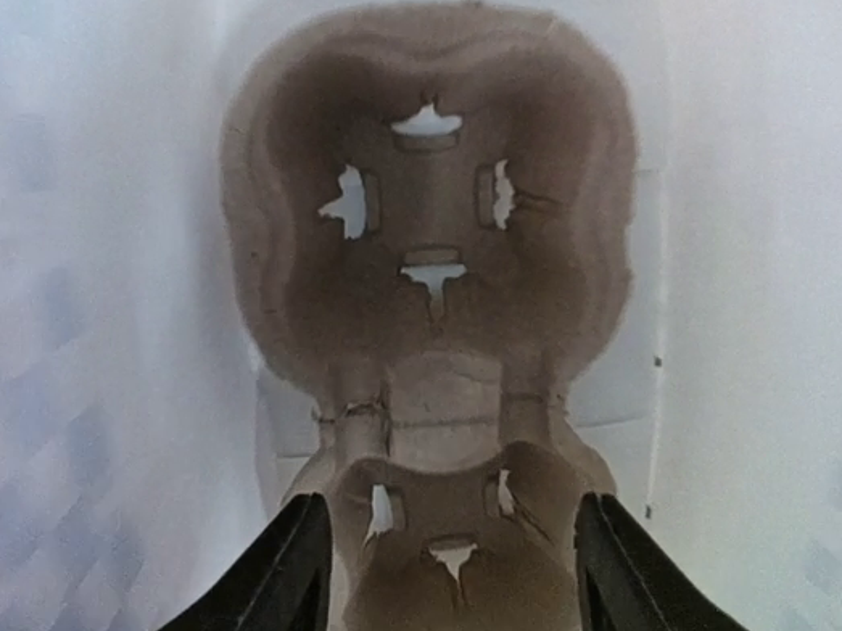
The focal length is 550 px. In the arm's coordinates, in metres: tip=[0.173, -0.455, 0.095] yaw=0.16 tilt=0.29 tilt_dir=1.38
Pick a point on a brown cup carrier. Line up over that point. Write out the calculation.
Brown cup carrier: pixel (451, 453)
Spot straight below the gripper: (435, 405)
Gap right in the image ≈ 0.005 m
Gap up in the image ≈ -0.015 m
Image right, in the arm's axes = (cos(yaw), sin(yaw)) = (cos(0.16), sin(0.16)) = (0.987, 0.159)
Image up, in the arm's axes = (-sin(yaw), cos(yaw)) = (-0.159, 0.987)
Move = gap right × image right + gap up × image up = 0.005 × (0.987, 0.159) + (-0.015) × (-0.159, 0.987) = (0.007, -0.014) m
New position = tip + move = (0.173, -0.455) + (0.007, -0.014) = (0.180, -0.469) m
Length of the move = √(0.007² + (-0.014)²) = 0.016 m
Already lined up (within 0.02 m)? 0.016 < 0.02, so yes
